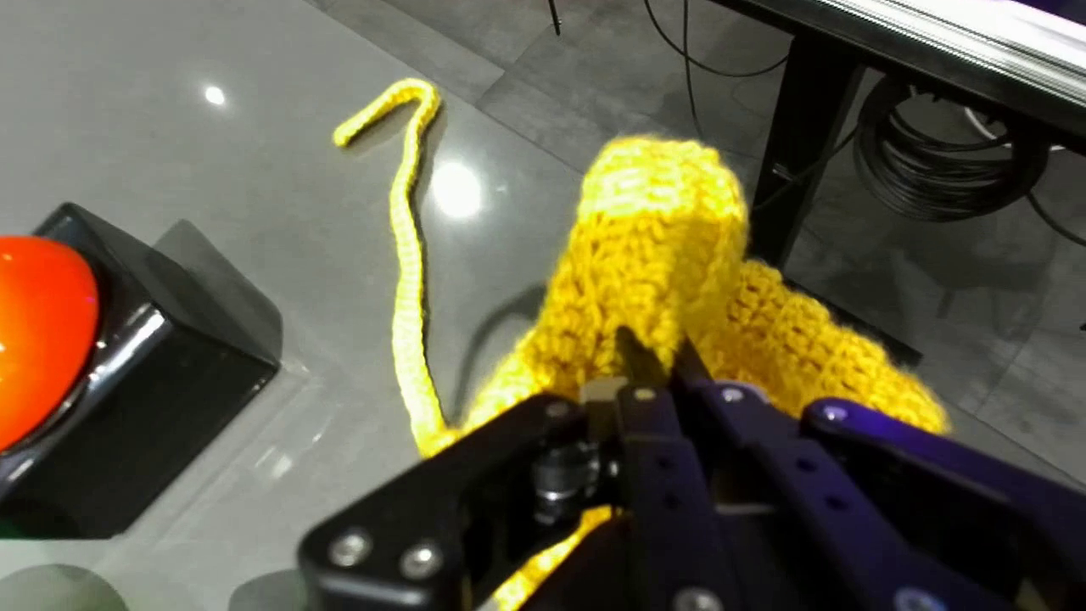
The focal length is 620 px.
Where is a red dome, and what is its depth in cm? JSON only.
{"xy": [47, 278], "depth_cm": 22.6}
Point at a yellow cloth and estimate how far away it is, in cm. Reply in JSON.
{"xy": [654, 274], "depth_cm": 16.6}
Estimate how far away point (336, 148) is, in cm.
34.9
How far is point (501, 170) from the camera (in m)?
0.322
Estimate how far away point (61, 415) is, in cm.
22.7
